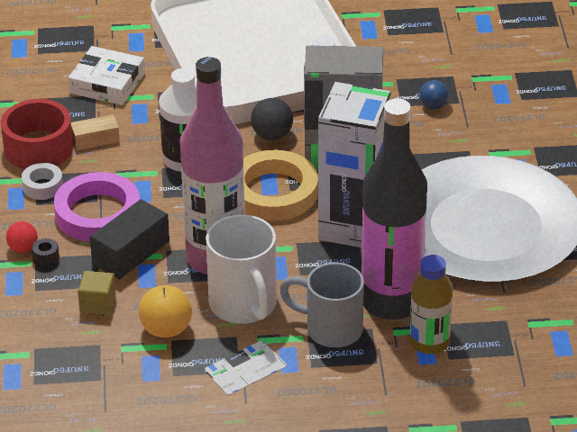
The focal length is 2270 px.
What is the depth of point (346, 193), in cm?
282.4
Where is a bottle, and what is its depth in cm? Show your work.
Position in the image: (431, 307)
Opposite edges: (411, 303), (451, 305)
Size in pixels = sqrt((451 - 411)^2 + (305 - 303)^2) = 40 px
Actual size ≈ 4.7 cm
Depth = focal length * actual size / size in pixels = 2270 * 4.7 / 40 = 266.7 cm
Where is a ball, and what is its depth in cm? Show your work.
Position in the image: (21, 237)
Opposite edges: (12, 249), (29, 223)
Size in pixels = sqrt((29 - 12)^2 + (249 - 223)^2) = 31 px
Actual size ≈ 4.0 cm
Depth = focal length * actual size / size in pixels = 2270 * 4.0 / 31 = 292.9 cm
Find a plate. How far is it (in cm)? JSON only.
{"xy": [498, 218], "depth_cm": 291.0}
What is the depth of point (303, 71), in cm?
315.3
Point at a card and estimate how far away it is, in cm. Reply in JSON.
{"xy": [245, 367], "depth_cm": 271.2}
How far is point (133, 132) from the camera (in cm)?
305.8
